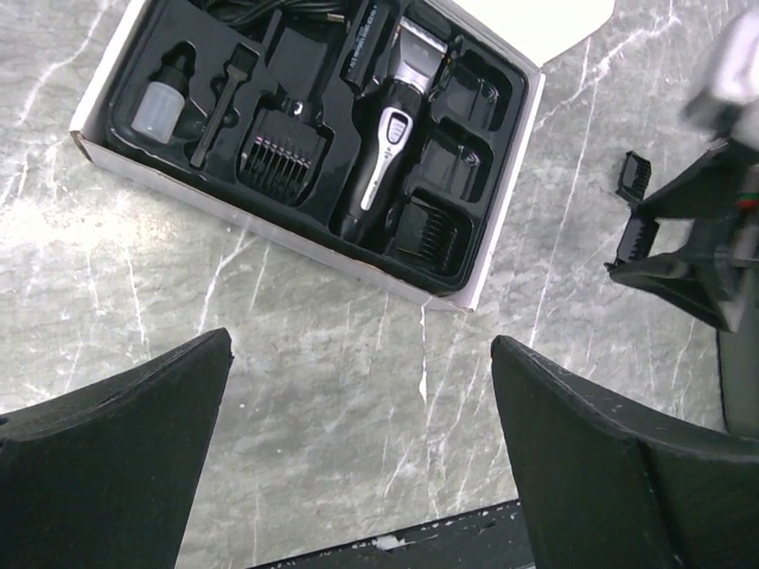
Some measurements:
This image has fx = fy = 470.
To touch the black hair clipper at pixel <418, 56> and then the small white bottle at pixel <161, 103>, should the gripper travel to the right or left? left
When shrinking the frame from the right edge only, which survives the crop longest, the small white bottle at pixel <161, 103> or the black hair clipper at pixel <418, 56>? the small white bottle
